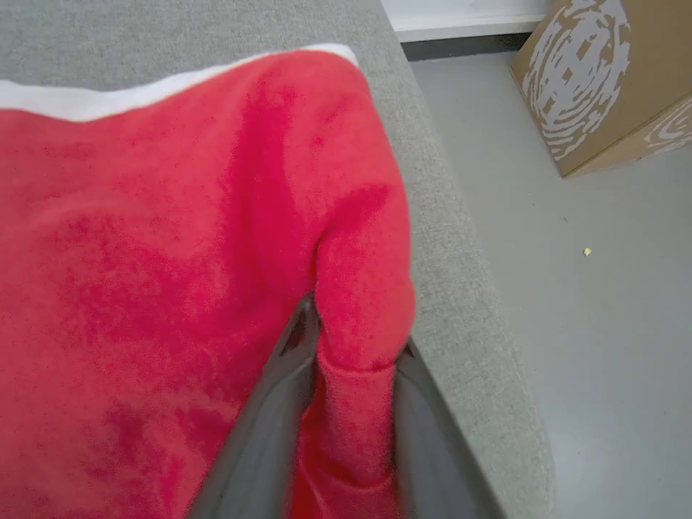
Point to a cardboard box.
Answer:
(644,72)

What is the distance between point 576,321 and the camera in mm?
502

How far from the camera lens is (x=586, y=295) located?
0.52 m

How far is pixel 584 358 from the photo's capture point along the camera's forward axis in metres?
0.49

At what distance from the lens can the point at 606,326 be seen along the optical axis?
50.5 centimetres

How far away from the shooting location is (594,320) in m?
0.51

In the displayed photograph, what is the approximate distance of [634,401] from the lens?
0.48 m

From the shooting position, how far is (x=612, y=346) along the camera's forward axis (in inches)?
19.57
